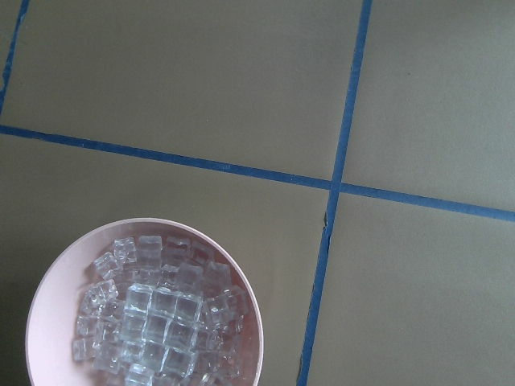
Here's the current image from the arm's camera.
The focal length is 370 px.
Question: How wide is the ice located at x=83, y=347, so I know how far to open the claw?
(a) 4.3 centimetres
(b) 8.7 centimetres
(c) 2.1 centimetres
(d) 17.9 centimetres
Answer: (c)

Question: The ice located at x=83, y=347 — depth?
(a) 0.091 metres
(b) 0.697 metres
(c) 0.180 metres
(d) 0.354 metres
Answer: (d)

